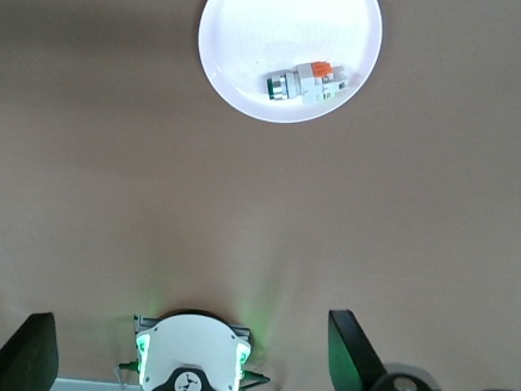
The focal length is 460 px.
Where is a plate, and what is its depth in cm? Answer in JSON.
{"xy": [293, 6], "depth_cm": 46.4}
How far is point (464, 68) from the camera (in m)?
0.496
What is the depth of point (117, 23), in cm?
48.4
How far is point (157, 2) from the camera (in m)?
0.472
